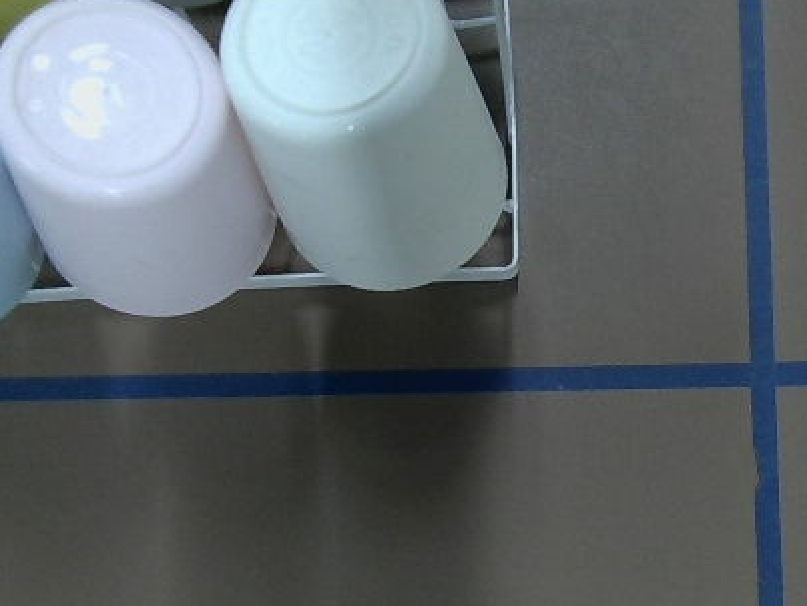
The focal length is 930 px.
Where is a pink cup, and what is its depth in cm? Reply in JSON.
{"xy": [117, 131], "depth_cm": 22.7}
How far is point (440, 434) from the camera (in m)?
0.376
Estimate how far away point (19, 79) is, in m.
0.226
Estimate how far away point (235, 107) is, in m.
0.228
